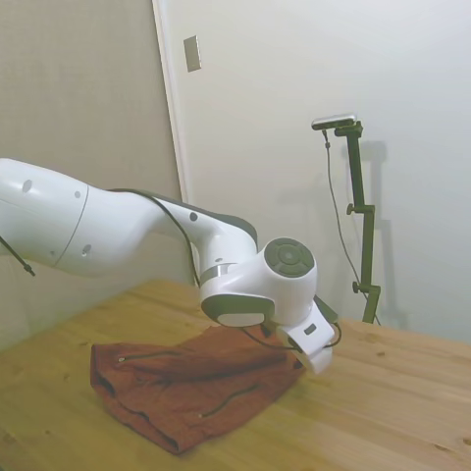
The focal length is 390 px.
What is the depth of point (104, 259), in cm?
44.0
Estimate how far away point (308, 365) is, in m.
0.662
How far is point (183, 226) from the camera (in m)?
0.581
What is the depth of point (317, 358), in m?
0.621
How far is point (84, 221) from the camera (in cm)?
42.0
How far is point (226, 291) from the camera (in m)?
0.545
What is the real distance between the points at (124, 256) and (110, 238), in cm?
3.3
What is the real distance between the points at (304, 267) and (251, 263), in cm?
7.3
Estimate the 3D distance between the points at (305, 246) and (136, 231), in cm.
23.8
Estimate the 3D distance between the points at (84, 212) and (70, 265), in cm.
6.2
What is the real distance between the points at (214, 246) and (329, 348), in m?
0.253
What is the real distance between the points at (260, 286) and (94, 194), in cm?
25.1
